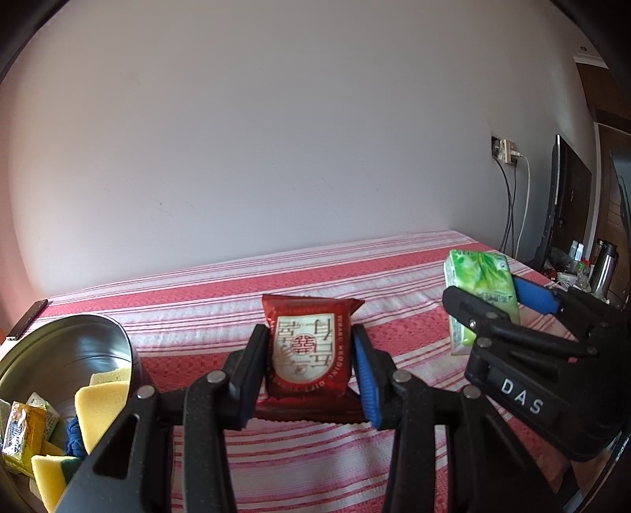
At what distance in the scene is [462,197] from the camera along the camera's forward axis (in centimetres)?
55.0

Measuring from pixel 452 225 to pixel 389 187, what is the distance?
24.5cm

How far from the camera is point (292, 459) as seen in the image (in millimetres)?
128

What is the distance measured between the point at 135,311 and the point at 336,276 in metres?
0.324

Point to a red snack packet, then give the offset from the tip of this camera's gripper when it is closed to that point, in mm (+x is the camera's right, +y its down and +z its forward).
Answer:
(308, 347), offset (0, -2, -31)

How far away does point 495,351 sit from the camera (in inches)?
2.70

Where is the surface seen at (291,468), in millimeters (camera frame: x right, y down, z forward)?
(-11, 133, 121)

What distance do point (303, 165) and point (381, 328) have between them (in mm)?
328

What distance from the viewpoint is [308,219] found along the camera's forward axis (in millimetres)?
474

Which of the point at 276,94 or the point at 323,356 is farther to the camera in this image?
the point at 276,94

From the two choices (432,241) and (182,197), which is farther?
(432,241)

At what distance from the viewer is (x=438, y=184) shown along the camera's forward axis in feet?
1.689

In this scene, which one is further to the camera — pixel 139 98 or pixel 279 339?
pixel 139 98

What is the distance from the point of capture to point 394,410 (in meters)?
0.063

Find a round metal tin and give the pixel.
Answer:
[75, 347]

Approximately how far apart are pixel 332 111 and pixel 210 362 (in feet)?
1.511

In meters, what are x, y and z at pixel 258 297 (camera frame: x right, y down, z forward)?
(-0.069, 0.038, 0.328)

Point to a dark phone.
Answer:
[28, 319]

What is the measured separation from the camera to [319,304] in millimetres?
117

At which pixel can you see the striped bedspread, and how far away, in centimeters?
(277,465), 12.3 centimeters

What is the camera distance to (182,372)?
201 mm
